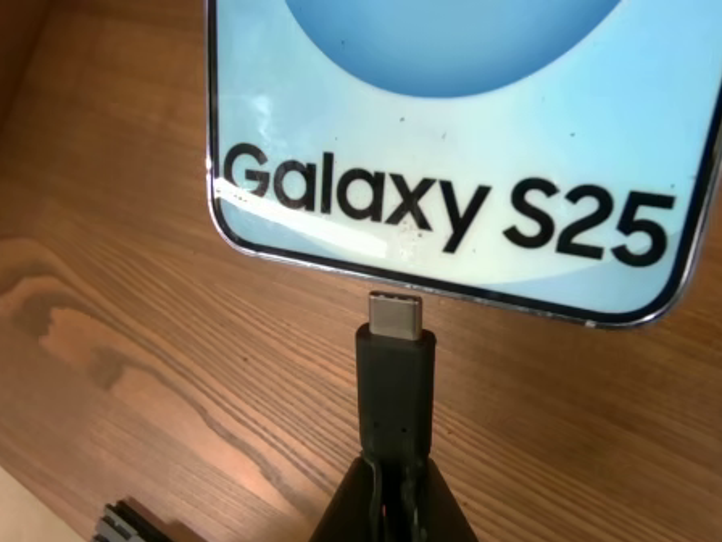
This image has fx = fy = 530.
How far must I translate sideways so my jaws align with the phone at column 469, row 147? Roughly is fine.
right 1cm
Please report the distance between the lens and the phone at column 469, row 147. Roughly is fine.
approximately 7cm
